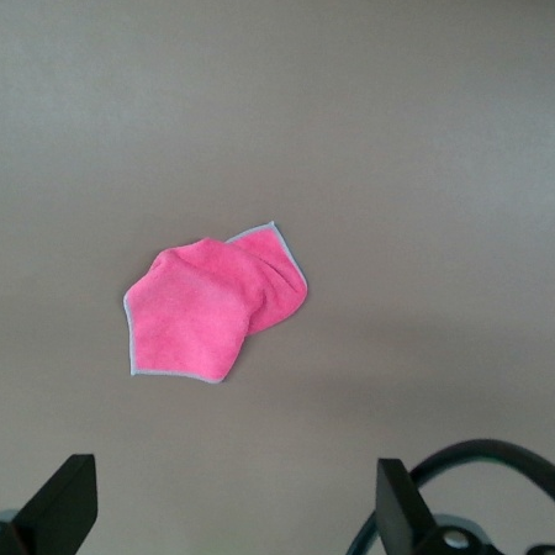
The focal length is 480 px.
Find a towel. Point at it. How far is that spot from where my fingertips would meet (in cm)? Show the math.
Where the fingertips would meet: pixel (240, 466), depth ≈ 16.4 cm
Towel: pixel (210, 291), depth ≈ 55.2 cm
Forward = object depth - fingertip depth = 55.2 - 16.4 = 38.8 cm
Right of the fingertips ≈ -6.0 cm
Down from the fingertips ≈ -6.1 cm
Total distance = sqrt(forward^2 + right^2 + down^2) = sqrt(38.8^2 + (-6.0)^2 + (-6.1)^2) = 39.7 cm
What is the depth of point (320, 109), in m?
0.530
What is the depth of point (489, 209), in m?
0.553
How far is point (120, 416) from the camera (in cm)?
60.3
